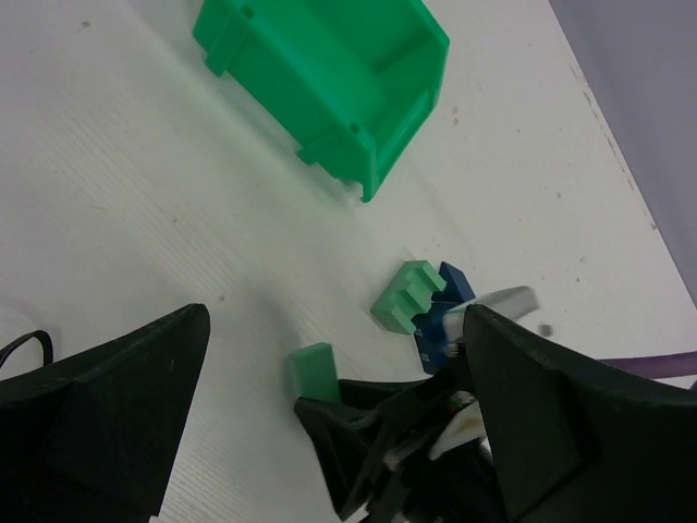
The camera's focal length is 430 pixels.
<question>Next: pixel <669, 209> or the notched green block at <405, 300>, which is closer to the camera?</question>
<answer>The notched green block at <405, 300></answer>
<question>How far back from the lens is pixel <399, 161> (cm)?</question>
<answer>38.4 centimeters</answer>
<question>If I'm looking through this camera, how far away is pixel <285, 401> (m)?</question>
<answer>0.322 meters</answer>
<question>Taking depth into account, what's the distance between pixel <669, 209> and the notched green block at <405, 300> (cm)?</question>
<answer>52.3 centimeters</answer>
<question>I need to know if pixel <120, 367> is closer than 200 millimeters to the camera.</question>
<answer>Yes</answer>
